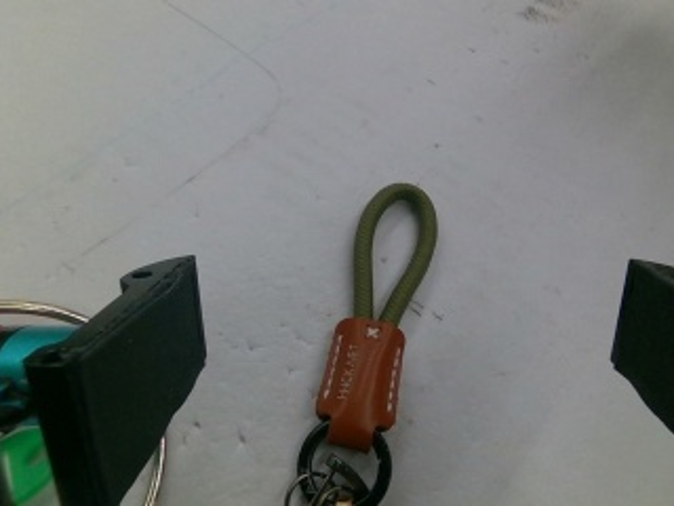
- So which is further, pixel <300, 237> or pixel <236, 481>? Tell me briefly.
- Pixel <300, 237> is the more distant one.
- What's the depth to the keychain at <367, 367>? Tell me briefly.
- Close to 141 mm.
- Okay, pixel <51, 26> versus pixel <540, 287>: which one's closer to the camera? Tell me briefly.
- Pixel <540, 287> is closer to the camera.
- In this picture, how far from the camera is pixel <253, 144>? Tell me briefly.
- The depth is 199 mm.
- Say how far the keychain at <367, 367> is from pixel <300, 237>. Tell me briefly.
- Just about 60 mm.
